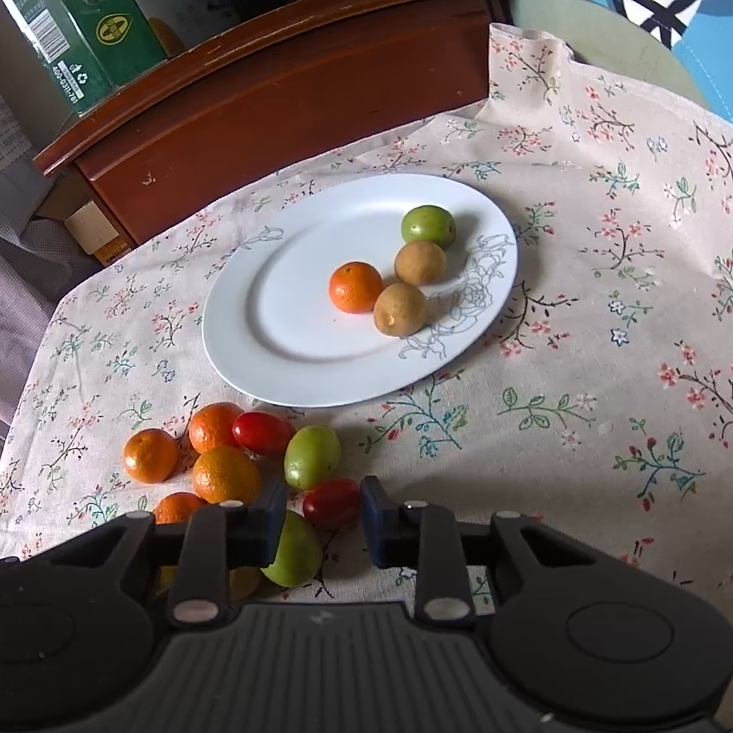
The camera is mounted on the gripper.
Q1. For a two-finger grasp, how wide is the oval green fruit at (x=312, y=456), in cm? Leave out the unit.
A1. 2.4

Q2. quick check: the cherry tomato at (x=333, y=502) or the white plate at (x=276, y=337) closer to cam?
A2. cherry tomato

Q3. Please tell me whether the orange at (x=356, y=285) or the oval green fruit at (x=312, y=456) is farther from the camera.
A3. orange

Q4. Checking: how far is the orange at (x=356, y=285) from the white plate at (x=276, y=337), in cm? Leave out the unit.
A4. 6.1

